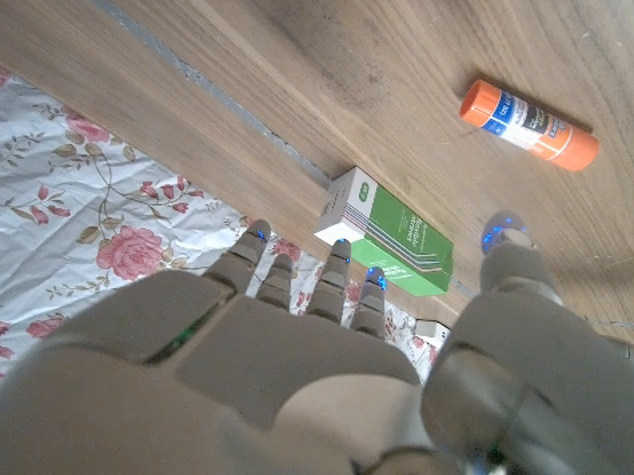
How far from the camera would you say the green package at column 398, row 232 is? Use a full sentence. The estimated depth of the green package at column 398, row 232 from the camera is 37 cm.
For this photo, is the spot at column 621, row 22 or the spot at column 312, row 104 closer to the camera? Use a full sentence. Out of the spot at column 621, row 22 and the spot at column 312, row 104, closest to the camera is the spot at column 621, row 22.
How far is the spot at column 199, row 123 from the spot at column 114, row 279? Use a full sentence. The Euclidean distance from the spot at column 199, row 123 to the spot at column 114, row 279 measures 26 cm.
The green package at column 398, row 232 and the spot at column 487, row 216: distance? Use a full sentence. A string stretched from the green package at column 398, row 232 to the spot at column 487, row 216 would measure 11 cm.
Estimate the distance that separates the spot at column 312, row 104 and the spot at column 606, row 106. Use a full sentence. A straight line from the spot at column 312, row 104 to the spot at column 606, row 106 would be 23 cm long.
Tell me the distance from the viewpoint to the spot at column 199, row 123. Use a full sentence. The spot at column 199, row 123 appears at a camera distance of 39 cm.
